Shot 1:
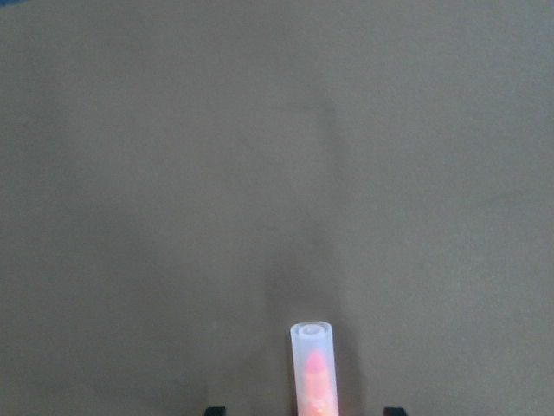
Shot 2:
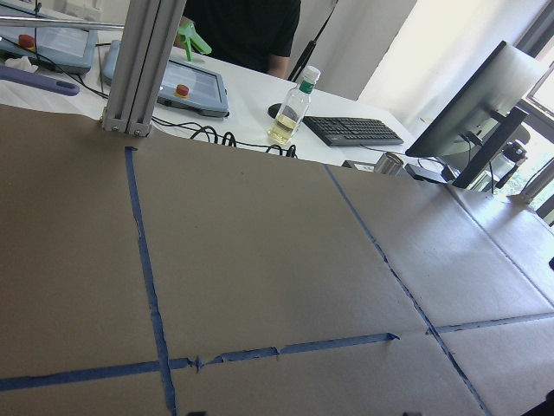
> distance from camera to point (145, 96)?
58.0 cm.
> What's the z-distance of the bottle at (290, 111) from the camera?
101.8 cm.
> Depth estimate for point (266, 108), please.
119.3 cm.
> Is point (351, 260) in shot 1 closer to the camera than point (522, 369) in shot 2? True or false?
True.
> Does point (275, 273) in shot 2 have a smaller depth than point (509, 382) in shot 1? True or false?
False.
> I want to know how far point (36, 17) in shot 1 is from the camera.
14.4 cm.
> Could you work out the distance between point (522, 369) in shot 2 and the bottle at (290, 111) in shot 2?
72.5 cm.
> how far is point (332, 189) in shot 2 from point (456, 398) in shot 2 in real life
40.7 cm.
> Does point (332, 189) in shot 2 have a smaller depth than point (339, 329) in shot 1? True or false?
False.
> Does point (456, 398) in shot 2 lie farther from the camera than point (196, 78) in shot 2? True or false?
False.
